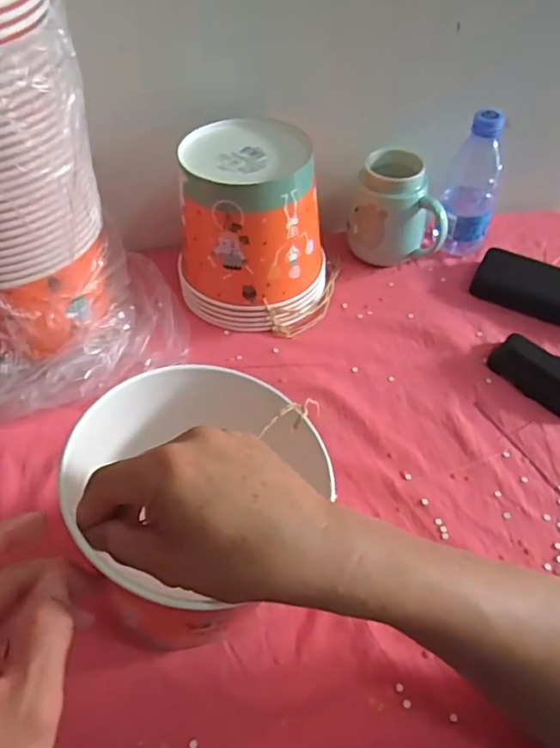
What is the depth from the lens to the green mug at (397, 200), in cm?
66.1
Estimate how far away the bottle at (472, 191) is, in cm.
65.5
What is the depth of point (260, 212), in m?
0.531
